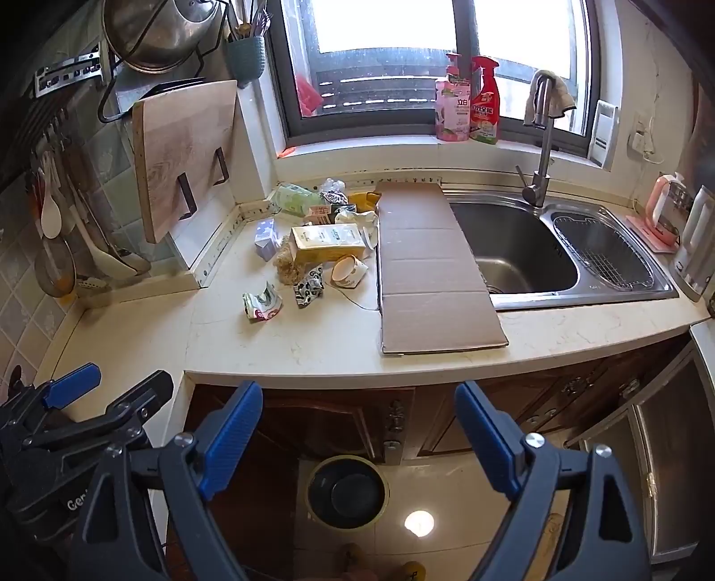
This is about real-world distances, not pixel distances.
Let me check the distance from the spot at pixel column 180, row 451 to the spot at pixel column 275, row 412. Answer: ~455 millimetres
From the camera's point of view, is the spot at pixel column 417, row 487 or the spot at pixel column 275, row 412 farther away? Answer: the spot at pixel column 417, row 487
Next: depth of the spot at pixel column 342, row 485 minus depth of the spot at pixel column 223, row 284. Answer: ~364 millimetres
